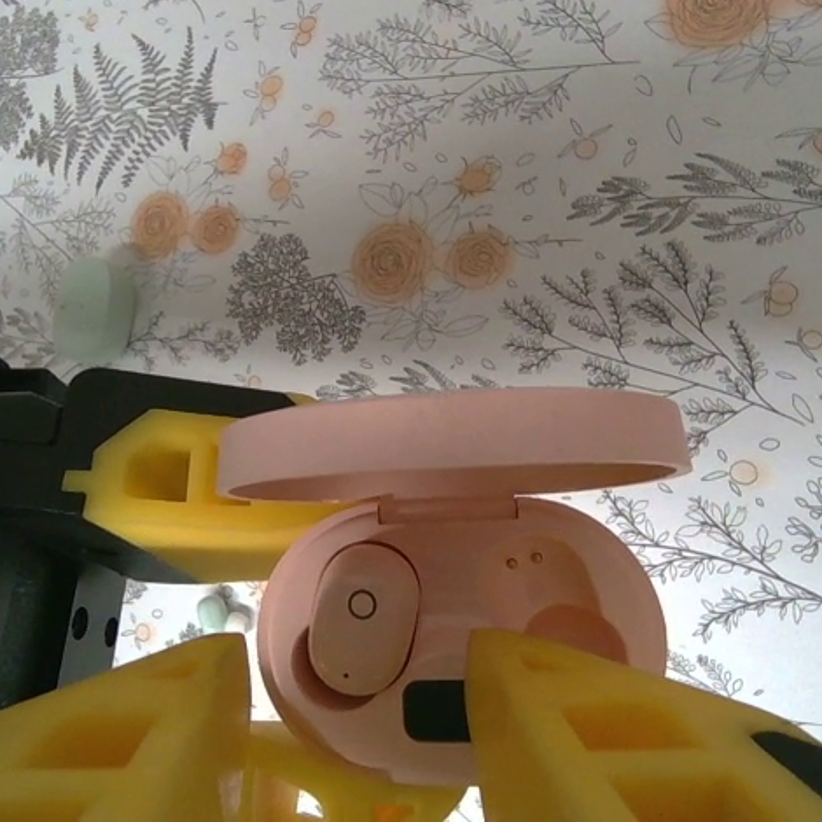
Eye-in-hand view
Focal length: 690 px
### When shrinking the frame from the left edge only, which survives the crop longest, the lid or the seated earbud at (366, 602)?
the lid

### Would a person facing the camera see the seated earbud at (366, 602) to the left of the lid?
no

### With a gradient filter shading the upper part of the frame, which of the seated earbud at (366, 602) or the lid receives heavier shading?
the lid

